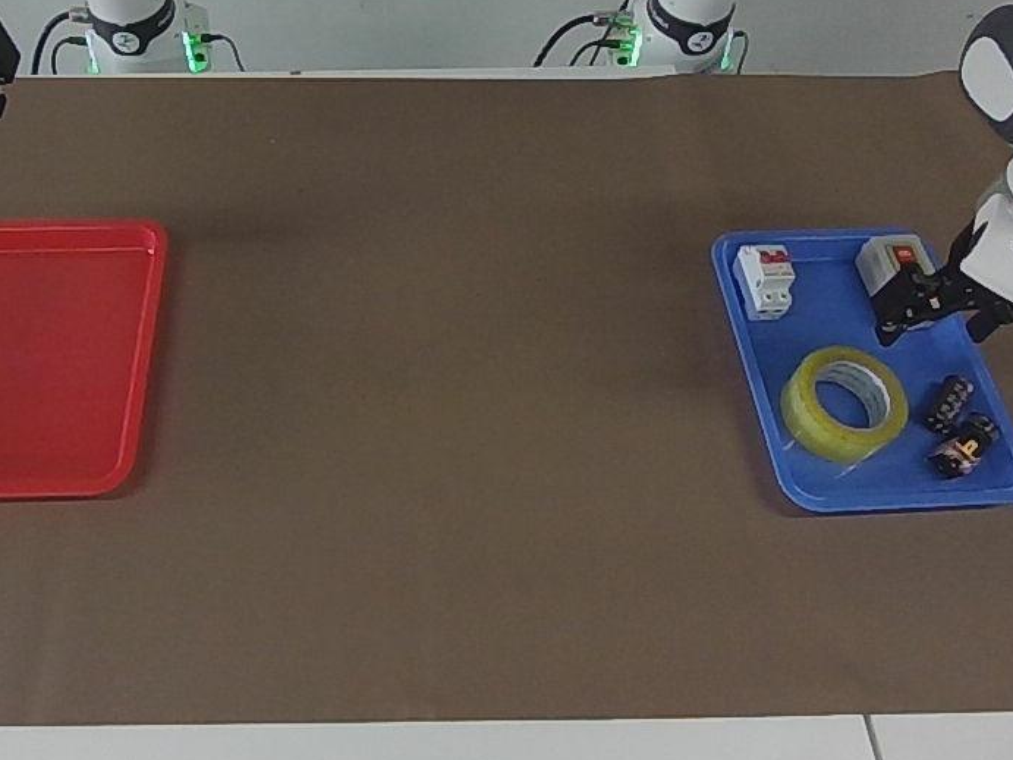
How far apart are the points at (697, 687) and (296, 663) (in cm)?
35.8
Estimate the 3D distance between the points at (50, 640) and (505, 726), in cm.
41.5
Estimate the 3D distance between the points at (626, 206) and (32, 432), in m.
0.73
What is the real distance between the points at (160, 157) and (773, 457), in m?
0.80
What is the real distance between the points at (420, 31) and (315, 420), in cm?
124.3
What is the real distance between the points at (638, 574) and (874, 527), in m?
0.24
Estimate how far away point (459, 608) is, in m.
0.84
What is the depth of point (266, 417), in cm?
94.8
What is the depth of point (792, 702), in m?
0.80
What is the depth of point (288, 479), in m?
0.91
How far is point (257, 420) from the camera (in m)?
0.95
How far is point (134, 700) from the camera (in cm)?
78.8
